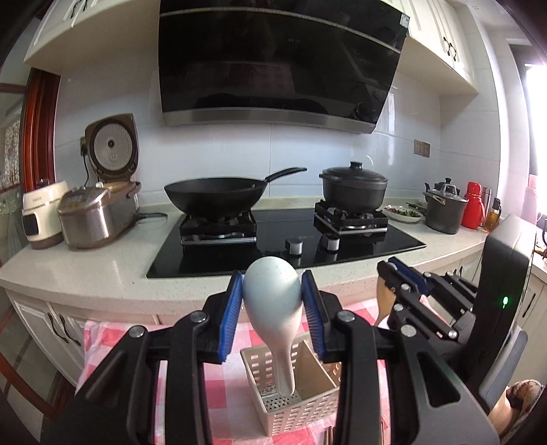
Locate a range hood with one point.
(284, 65)
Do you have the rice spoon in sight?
Yes.
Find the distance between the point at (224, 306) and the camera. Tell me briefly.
About 88 millimetres.
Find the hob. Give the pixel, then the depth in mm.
(274, 246), 559 millimetres
